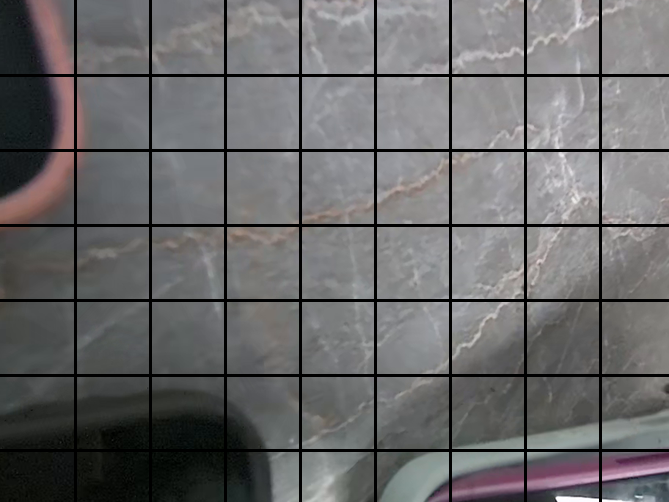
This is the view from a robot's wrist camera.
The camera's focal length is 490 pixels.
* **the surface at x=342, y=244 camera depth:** 10 centimeters
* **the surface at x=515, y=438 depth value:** 11 centimeters
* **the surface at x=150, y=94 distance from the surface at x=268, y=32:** 2 centimeters
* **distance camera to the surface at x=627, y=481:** 8 centimeters
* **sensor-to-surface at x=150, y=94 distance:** 9 centimeters
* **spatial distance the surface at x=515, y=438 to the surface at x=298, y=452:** 5 centimeters
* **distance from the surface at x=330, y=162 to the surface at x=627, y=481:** 8 centimeters
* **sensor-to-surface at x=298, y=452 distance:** 9 centimeters
